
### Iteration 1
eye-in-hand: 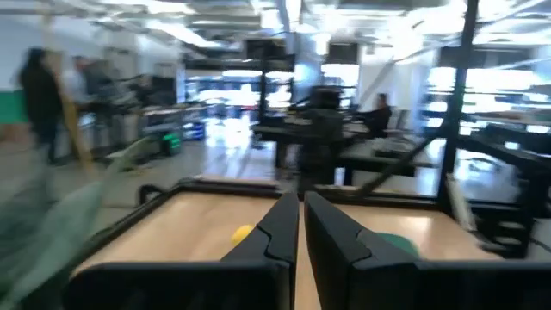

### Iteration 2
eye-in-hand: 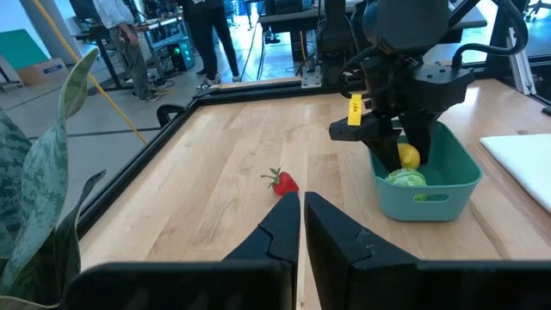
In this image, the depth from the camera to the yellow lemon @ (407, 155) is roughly 0.33 metres.
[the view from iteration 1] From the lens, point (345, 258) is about 0.06 metres away.
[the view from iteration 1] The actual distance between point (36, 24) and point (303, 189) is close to 4.44 metres.
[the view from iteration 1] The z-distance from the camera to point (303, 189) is 0.76 metres.
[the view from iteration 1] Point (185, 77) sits 4.62 metres from the camera.
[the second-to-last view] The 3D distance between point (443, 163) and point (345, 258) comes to 0.78 metres.
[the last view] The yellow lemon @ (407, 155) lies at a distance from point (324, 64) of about 0.40 metres.
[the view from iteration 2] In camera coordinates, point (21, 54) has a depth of 4.68 metres.
